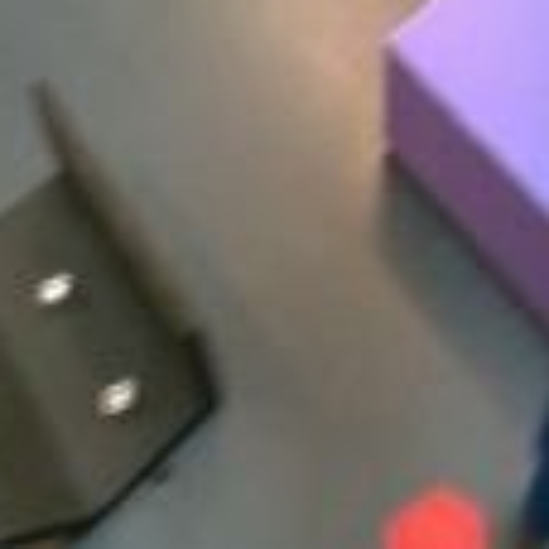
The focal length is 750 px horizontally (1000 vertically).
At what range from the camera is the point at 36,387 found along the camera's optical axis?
31.9cm

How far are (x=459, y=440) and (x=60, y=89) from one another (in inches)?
9.45

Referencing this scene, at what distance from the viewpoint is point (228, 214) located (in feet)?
1.162

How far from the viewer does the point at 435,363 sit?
1.022ft

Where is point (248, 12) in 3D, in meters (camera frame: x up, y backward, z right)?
(0.107, -0.409, -0.013)

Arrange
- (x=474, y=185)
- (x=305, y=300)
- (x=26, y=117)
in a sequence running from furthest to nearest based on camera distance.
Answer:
(x=26, y=117) > (x=305, y=300) > (x=474, y=185)

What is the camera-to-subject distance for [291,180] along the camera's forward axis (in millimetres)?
359

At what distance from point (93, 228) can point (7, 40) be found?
0.117 metres

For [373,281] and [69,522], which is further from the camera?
[373,281]

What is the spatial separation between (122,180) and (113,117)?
0.103ft

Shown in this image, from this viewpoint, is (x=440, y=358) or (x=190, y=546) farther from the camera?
(x=440, y=358)

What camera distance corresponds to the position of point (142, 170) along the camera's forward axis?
36.9 centimetres

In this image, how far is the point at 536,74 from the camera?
0.302 metres

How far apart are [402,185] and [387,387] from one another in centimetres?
8.0

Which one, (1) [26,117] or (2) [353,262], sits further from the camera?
(1) [26,117]

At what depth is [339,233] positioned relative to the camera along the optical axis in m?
0.343

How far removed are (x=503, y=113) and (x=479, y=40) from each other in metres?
0.032

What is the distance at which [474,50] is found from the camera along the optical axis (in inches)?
12.21

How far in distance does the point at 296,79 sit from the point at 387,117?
6.1 cm

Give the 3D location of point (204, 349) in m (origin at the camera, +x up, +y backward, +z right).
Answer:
(-0.020, -0.282, -0.024)

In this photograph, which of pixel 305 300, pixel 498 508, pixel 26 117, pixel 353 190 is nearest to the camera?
pixel 498 508

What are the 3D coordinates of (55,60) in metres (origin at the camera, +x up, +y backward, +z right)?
(0.084, -0.405, -0.112)

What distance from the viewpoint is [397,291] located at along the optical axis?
1.075ft
